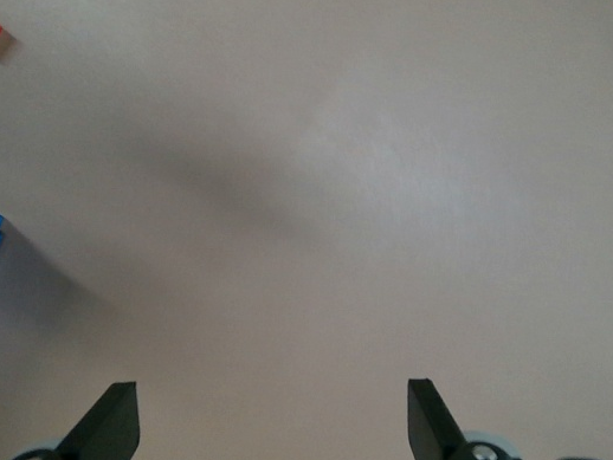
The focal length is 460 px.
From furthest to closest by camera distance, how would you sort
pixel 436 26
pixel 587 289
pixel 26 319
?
pixel 26 319
pixel 587 289
pixel 436 26

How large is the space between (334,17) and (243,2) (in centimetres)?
10.0

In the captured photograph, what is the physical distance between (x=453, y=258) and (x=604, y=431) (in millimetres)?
284

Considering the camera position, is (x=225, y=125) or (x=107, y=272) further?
(x=107, y=272)

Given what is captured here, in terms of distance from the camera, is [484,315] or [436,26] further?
[484,315]

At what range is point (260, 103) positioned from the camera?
1.668 feet

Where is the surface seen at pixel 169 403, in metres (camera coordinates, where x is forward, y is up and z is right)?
(0.572, -0.217, -0.171)

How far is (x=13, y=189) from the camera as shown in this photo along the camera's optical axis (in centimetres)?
53.6

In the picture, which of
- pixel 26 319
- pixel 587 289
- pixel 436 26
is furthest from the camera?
pixel 26 319

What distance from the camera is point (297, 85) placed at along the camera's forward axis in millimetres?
503

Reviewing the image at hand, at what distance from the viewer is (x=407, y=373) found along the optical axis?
552 millimetres

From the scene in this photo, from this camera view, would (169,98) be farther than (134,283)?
No

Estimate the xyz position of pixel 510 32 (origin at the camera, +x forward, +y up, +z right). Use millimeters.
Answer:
(484, 212, 218)

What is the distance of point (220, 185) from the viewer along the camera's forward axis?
0.525 meters

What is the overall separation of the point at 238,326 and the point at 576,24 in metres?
0.504

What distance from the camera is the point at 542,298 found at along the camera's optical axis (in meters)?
0.530

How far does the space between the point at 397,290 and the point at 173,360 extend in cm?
28.4

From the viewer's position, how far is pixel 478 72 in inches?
19.39

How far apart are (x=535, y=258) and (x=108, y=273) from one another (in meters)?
0.501

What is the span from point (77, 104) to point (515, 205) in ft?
1.674

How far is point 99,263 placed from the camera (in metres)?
0.546

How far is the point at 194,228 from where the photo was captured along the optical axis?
535 mm

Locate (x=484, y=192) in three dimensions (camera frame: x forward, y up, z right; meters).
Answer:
(0.513, 0.043, 0.200)
